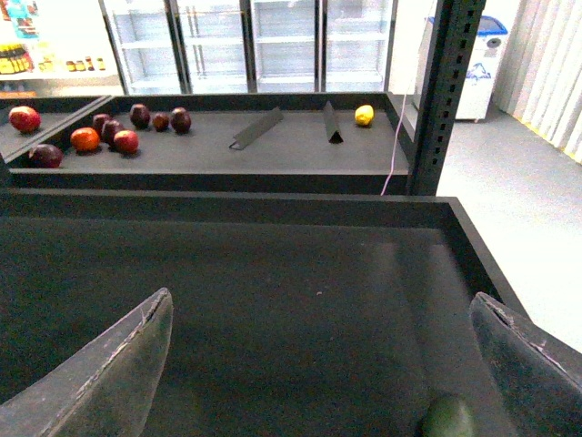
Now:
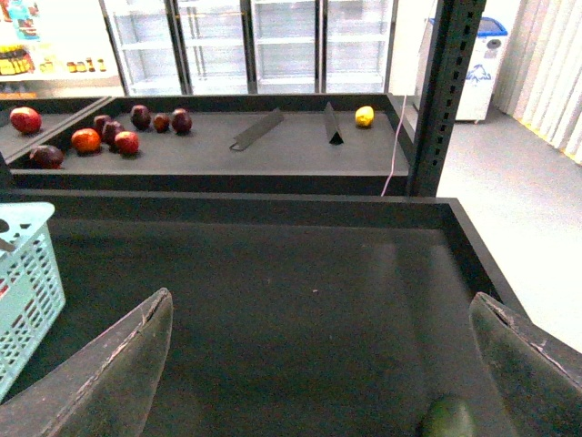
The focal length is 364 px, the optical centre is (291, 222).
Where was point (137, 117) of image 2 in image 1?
[137, 116]
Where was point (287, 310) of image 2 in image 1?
[287, 310]
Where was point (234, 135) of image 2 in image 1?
[234, 134]
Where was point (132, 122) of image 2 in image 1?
[131, 121]
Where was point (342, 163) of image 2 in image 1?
[342, 162]
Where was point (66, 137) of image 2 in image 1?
[66, 136]
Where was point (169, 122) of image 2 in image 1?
[168, 121]
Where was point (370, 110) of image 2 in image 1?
[370, 109]
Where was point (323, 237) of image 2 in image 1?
[322, 236]
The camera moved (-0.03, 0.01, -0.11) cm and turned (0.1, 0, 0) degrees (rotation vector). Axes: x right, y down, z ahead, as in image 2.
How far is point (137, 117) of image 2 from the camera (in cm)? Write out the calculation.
Same point in image 1: (137, 116)
Lens distortion: small
Without the rotation = (137, 116) rotated by (-0.1, 0, 0) degrees = (137, 117)
Disparity in x = 137 − 137 = 0 px, too small to triangulate
Estimated depth ≈ 139.2 cm
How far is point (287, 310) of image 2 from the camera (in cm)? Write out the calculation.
Same point in image 1: (287, 310)
Lens distortion: small
Without the rotation = (287, 310) rotated by (-0.1, 0, 0) degrees = (287, 311)
Disparity in y = 311 − 310 = 1 px, too small to triangulate
Estimated depth ≈ 62.3 cm
